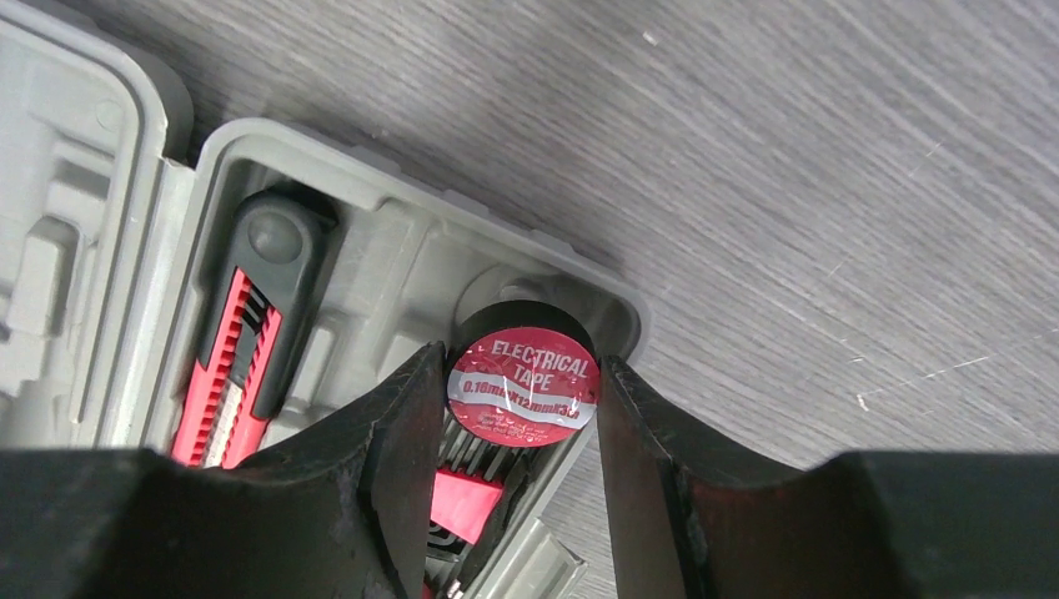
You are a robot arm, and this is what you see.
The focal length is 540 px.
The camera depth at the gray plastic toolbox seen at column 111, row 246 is 13 centimeters.
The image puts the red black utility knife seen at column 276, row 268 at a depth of 14 centimeters.
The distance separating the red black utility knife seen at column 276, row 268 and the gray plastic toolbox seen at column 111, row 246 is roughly 4 centimeters.
